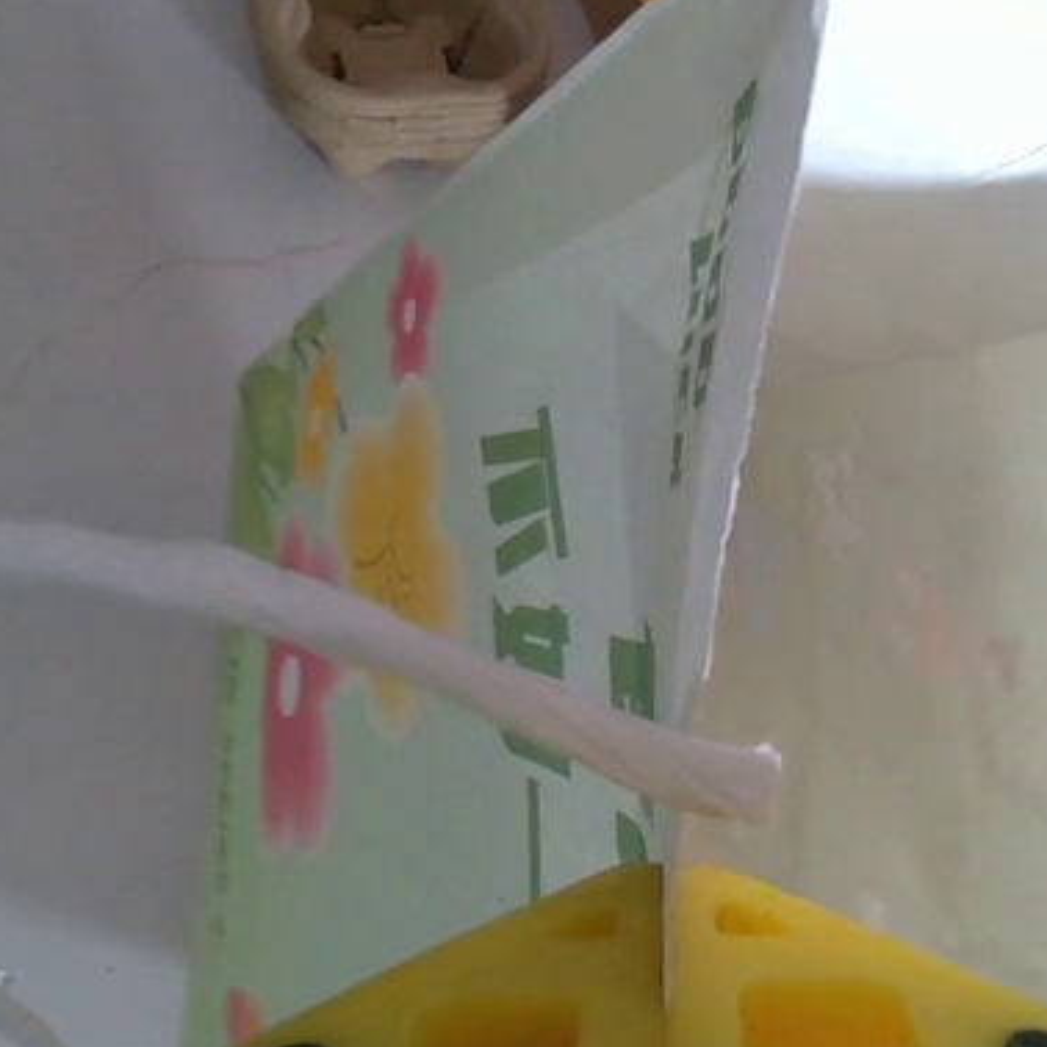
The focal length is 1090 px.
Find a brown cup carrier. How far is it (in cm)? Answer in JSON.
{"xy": [400, 20], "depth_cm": 44.3}
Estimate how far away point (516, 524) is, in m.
0.100
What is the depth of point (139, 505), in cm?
37.3
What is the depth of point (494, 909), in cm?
9.4
